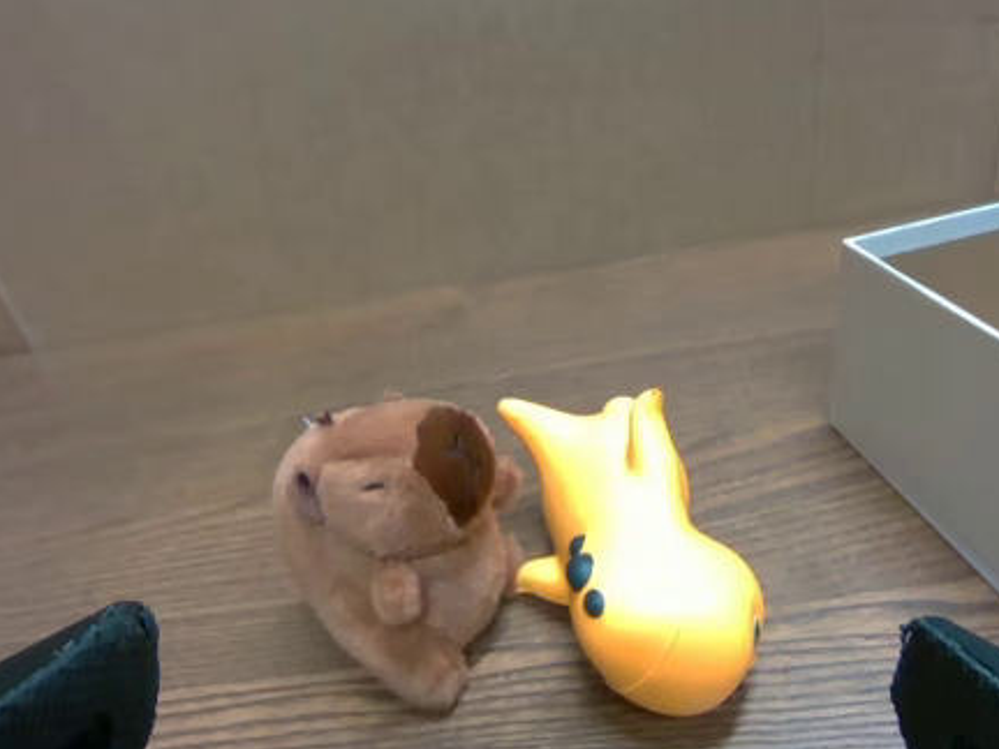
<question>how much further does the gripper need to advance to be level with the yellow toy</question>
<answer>The axial distance from the jaws to the yellow toy is 0.114 meters.</answer>
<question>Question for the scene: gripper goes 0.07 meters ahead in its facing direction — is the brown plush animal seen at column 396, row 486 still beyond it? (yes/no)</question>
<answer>yes</answer>
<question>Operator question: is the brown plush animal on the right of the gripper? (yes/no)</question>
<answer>no</answer>
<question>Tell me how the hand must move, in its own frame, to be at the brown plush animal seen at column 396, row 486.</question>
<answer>The fingertips will meet the brown plush animal seen at column 396, row 486 after a gripper-frame move of 0.045 meters to the left, 0.068 meters down and 0.134 meters forward.</answer>
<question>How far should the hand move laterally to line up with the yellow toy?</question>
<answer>In the left-right direction, the yellow toy is displaced from the claw by 0.039 meters to the right.</answer>
